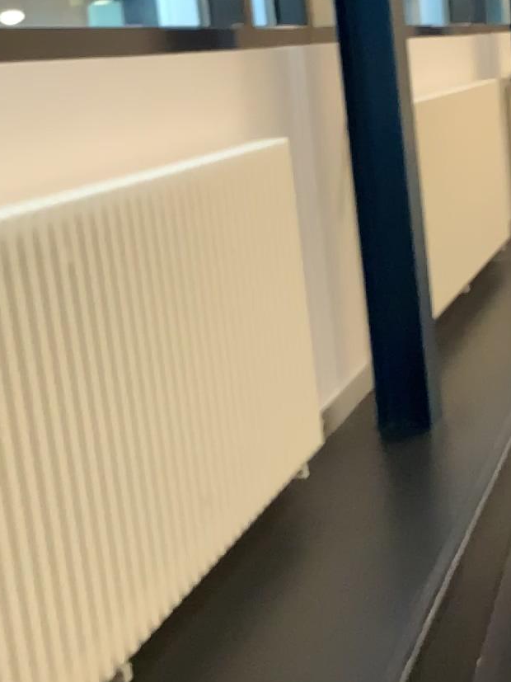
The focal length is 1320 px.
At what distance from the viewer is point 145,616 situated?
227 cm

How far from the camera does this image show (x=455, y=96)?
4.92m

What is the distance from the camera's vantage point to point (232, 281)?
8.86 feet

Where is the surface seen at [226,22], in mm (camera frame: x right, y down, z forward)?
(-75, -823, 3423)

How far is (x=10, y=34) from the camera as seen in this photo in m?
2.12

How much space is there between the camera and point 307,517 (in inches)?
119

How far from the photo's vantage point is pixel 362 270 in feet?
11.7

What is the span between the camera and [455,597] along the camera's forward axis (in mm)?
2651

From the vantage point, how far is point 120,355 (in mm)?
2201

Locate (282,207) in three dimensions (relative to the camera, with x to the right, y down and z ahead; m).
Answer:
(0.06, -0.30, 2.99)

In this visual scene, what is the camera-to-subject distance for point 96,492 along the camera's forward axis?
210 cm
